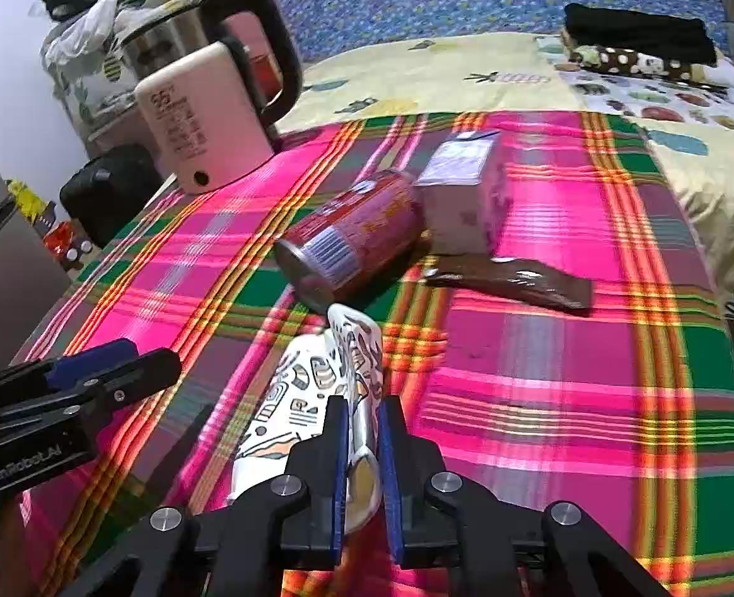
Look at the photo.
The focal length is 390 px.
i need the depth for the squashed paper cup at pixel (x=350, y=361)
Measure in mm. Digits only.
137
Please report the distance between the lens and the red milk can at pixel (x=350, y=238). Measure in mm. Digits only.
197
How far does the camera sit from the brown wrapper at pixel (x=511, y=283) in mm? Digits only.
190
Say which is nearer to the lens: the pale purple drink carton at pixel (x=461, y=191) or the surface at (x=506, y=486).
surface at (x=506, y=486)
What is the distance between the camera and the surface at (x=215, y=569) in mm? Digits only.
51
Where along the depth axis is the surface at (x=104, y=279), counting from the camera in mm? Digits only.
334
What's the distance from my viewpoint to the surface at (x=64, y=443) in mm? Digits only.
93
